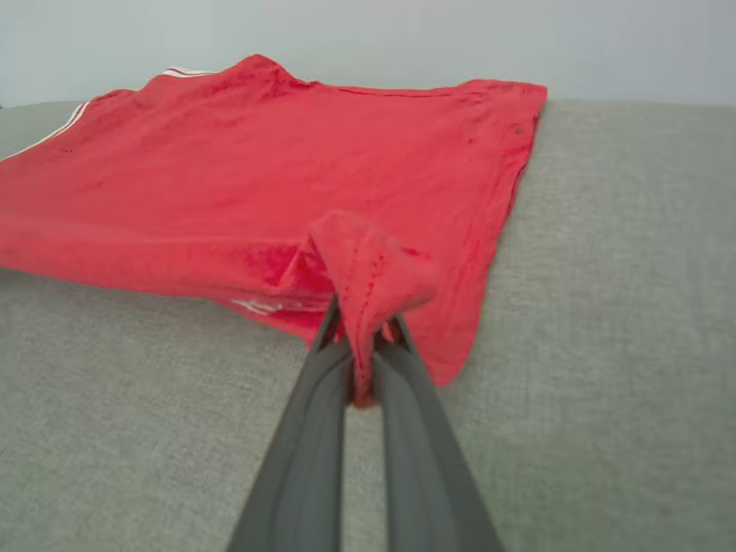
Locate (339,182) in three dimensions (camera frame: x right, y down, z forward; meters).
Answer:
(-0.019, -0.061, 0.242)

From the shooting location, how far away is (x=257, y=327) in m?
0.180

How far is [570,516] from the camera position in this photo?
12.6cm

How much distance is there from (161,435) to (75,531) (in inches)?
1.78

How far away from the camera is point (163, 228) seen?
0.711 feet

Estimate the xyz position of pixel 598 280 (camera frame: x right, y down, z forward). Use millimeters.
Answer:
(109, 2, 178)

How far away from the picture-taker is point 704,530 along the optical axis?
12.0cm

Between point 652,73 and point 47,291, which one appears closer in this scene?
point 47,291

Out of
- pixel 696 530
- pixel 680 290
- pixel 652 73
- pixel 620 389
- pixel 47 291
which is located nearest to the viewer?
pixel 696 530

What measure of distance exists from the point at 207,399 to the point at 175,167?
189mm

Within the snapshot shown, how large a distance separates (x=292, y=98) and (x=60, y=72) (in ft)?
1.682

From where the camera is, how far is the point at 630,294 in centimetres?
17.3

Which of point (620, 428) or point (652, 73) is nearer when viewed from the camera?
point (620, 428)

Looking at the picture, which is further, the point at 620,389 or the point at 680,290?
the point at 680,290

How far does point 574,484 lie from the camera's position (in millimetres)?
131

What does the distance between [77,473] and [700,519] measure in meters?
0.234

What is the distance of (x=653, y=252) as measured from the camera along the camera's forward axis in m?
0.187

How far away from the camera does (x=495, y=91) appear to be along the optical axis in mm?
291

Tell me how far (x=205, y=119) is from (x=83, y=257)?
0.181m

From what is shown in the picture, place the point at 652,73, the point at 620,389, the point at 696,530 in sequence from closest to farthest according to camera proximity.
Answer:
the point at 696,530 < the point at 620,389 < the point at 652,73

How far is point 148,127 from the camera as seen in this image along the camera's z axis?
1.048 feet

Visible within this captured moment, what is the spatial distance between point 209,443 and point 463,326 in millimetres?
117

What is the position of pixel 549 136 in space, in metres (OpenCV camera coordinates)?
(0.125, -0.096, 0.257)
